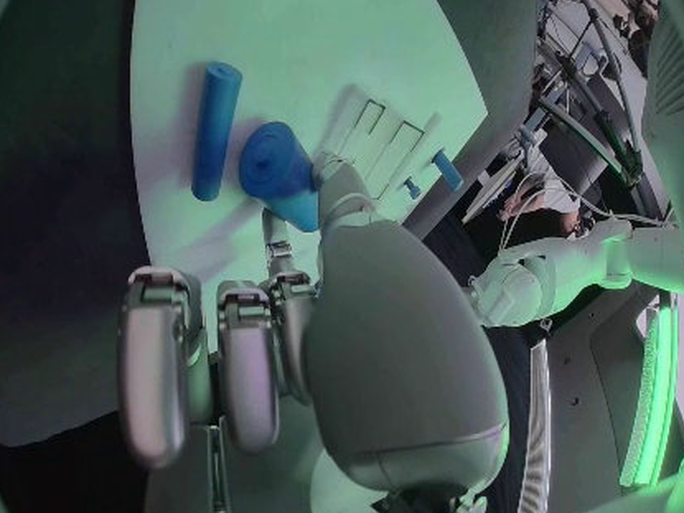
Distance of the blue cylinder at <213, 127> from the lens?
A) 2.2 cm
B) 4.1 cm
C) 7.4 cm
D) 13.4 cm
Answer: C
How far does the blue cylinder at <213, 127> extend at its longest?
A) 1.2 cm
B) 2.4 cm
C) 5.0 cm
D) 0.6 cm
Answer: C
